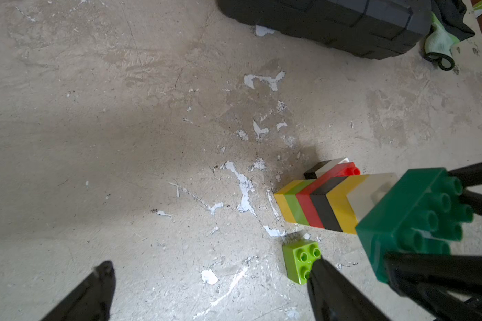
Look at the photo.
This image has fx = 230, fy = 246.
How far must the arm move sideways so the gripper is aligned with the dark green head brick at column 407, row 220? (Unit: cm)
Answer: 9 cm right
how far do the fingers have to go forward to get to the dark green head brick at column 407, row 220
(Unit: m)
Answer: Roughly 0.02 m
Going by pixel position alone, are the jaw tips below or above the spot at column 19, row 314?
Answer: Above
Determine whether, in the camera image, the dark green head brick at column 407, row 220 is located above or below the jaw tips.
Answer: Above
